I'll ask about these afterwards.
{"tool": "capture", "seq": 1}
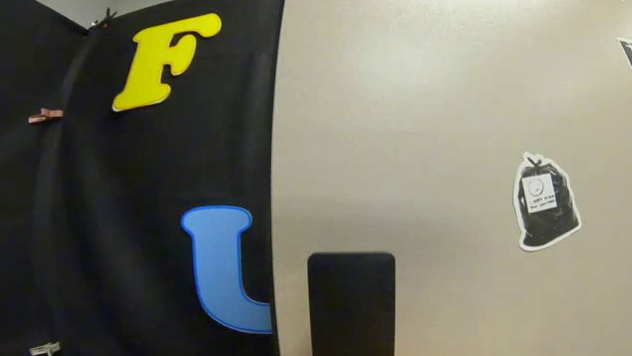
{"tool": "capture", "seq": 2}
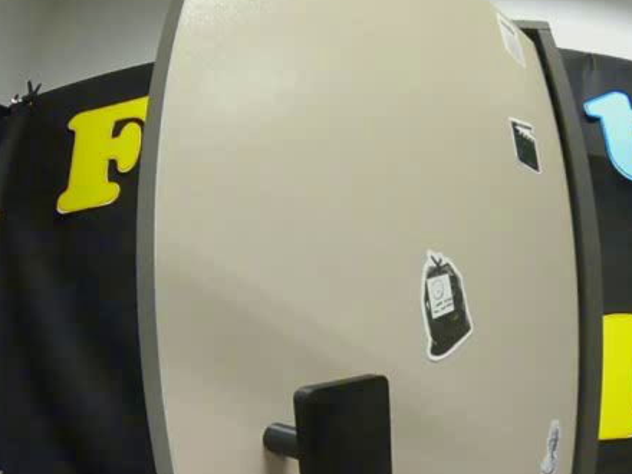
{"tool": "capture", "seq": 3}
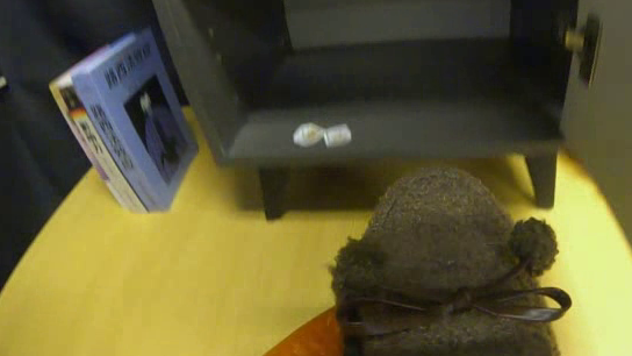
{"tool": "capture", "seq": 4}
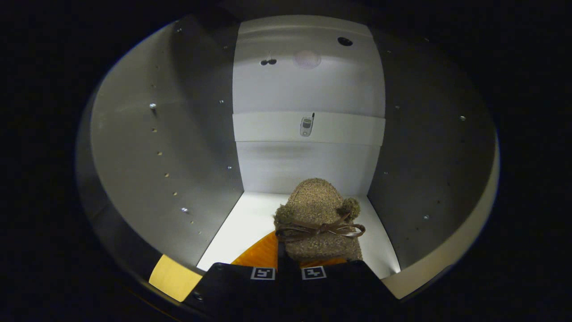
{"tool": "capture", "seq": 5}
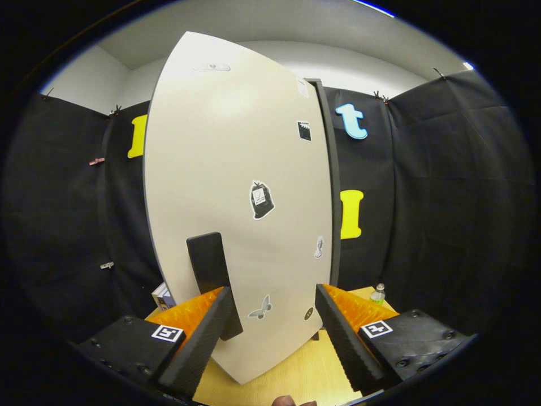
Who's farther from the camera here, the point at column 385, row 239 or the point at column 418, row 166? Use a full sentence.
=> Of the point at column 385, row 239 and the point at column 418, row 166, the one with the larger depth is the point at column 385, row 239.
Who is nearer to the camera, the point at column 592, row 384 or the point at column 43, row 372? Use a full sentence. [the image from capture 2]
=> Depth-wise, of the point at column 592, row 384 and the point at column 43, row 372, the nearer is the point at column 592, row 384.
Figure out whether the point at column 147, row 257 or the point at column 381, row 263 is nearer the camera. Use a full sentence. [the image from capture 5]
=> Between the point at column 381, row 263 and the point at column 147, row 257, the one closer to the camera is the point at column 147, row 257.
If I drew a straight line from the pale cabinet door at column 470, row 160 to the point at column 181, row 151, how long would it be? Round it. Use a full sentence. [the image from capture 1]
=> From the pale cabinet door at column 470, row 160 to the point at column 181, row 151 it is 64 cm.
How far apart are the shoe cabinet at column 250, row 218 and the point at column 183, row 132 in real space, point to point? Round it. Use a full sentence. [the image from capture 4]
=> In the real scene, the shoe cabinet at column 250, row 218 and the point at column 183, row 132 are separated by 22 cm, point to point.
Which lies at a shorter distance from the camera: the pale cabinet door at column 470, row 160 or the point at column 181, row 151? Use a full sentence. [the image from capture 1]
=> Between the pale cabinet door at column 470, row 160 and the point at column 181, row 151, the one more in the foreground is the pale cabinet door at column 470, row 160.
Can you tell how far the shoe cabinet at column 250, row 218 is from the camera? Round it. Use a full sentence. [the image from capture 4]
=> The photo places the shoe cabinet at column 250, row 218 at a depth of 27 cm.
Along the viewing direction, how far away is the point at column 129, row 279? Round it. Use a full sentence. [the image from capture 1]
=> From where the picture was taken, the point at column 129, row 279 is about 61 cm away.
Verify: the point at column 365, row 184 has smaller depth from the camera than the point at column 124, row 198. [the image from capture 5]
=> no
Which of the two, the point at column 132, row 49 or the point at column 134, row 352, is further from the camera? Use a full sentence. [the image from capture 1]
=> Between the point at column 132, row 49 and the point at column 134, row 352, the greater distance from the camera belongs to the point at column 132, row 49.
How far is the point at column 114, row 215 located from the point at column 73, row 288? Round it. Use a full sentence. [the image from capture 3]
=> The 3D distance between the point at column 114, row 215 and the point at column 73, row 288 comes to 15 cm.
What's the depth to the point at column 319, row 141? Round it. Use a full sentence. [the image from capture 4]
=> Looking through the camera, the point at column 319, row 141 is about 29 cm away.
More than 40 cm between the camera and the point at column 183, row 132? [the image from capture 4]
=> no
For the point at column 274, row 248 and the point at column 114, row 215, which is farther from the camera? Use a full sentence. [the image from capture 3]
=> Of the point at column 274, row 248 and the point at column 114, row 215, the one with the larger depth is the point at column 114, row 215.
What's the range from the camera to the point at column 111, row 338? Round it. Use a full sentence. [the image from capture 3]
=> The point at column 111, row 338 lies at roughly 33 cm from the camera.
